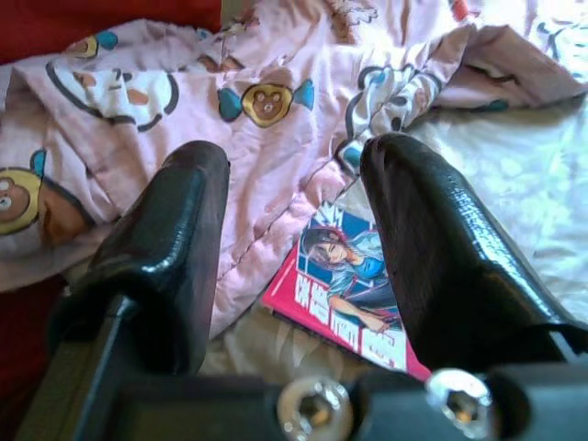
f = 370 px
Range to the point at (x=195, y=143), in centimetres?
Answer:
8.9 centimetres
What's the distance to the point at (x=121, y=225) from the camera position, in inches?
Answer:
2.7 inches
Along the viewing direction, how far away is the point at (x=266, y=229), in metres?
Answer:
0.430 metres
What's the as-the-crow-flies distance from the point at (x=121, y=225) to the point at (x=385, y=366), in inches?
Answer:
13.0 inches
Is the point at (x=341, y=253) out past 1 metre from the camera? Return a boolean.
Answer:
false
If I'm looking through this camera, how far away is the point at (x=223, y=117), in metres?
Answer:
0.512 metres
